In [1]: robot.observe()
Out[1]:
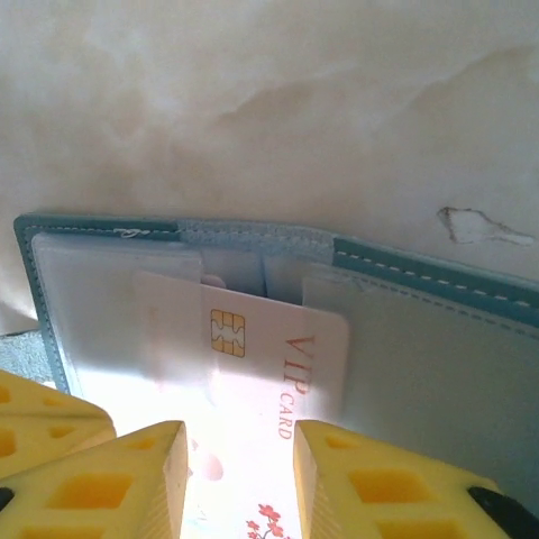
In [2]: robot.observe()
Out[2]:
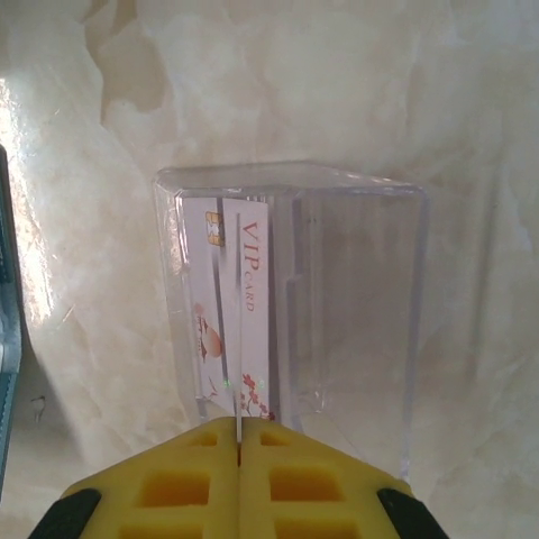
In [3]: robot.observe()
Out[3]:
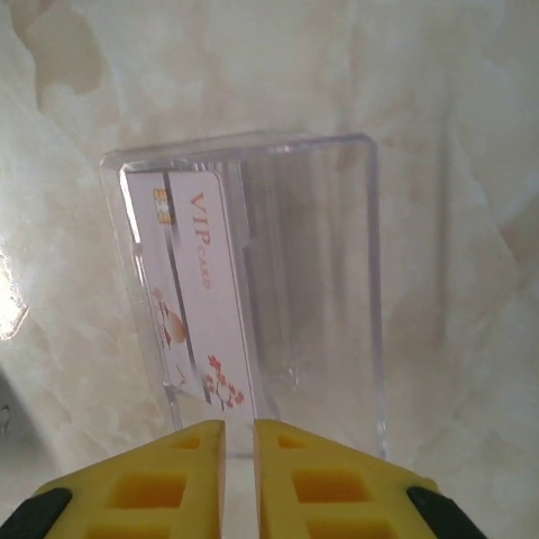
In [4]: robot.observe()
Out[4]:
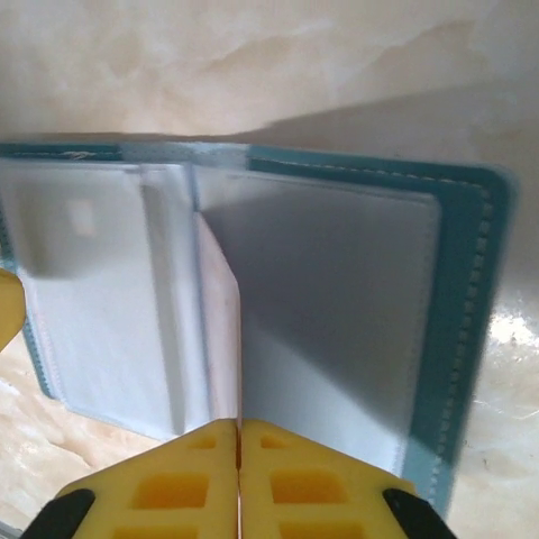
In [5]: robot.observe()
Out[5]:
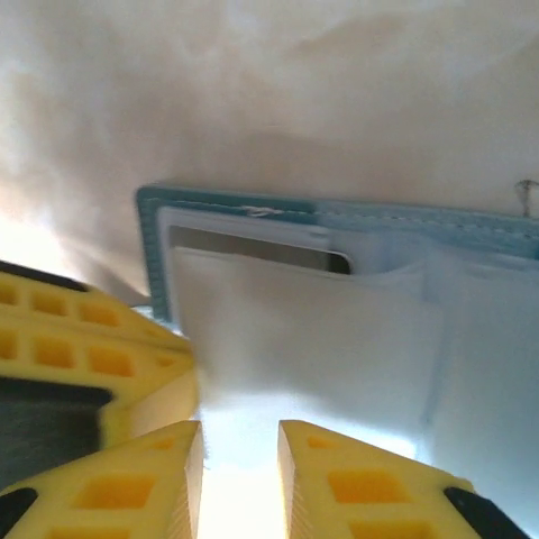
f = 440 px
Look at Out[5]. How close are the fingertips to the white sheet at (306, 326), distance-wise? 32mm.
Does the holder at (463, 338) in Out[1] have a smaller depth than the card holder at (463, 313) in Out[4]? Yes.
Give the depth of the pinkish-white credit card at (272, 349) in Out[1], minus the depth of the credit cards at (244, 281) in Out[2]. -42mm.
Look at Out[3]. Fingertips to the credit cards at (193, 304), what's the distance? 65mm.
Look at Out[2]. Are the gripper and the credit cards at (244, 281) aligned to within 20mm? Yes.
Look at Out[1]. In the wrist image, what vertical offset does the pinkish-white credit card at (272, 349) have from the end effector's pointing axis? Up by 12mm.
